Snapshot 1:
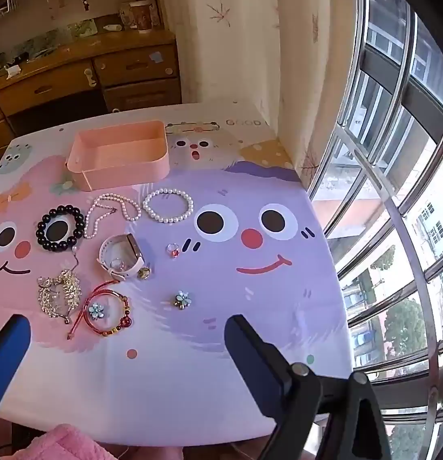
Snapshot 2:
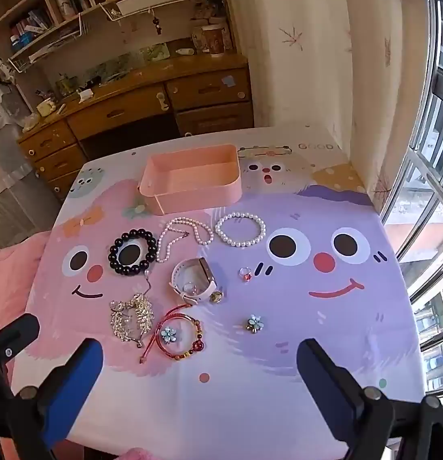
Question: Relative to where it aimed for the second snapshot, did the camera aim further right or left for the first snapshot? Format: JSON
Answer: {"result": "right"}

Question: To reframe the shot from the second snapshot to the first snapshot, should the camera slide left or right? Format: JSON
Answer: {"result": "right"}

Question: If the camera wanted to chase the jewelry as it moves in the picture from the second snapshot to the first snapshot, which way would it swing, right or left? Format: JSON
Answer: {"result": "left"}

